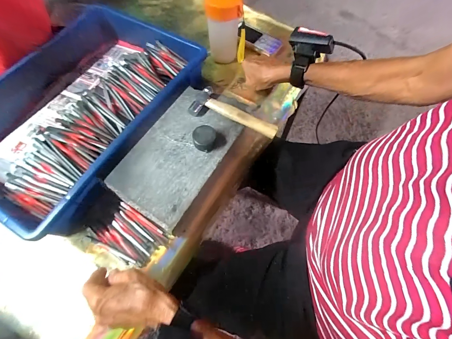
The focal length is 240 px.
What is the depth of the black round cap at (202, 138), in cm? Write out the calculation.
Edges: (204, 125), (204, 152)
Physical span across the view ≈ 4.3 cm
Span in pixels = 152 - 125 = 27 px
Distance = focal length · physical span / span in pixels = 240 · 4.3 / 27 = 38.2 cm
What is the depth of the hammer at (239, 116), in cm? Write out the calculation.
Edges: (193, 101), (278, 127)
Physical span across the view ≈ 15.1 cm
Span in pixels = √((278 - 193)² + (127 - 101)²) = 89 px
Distance = focal length · physical span / span in pixels = 240 · 15.1 / 89 = 40.7 cm
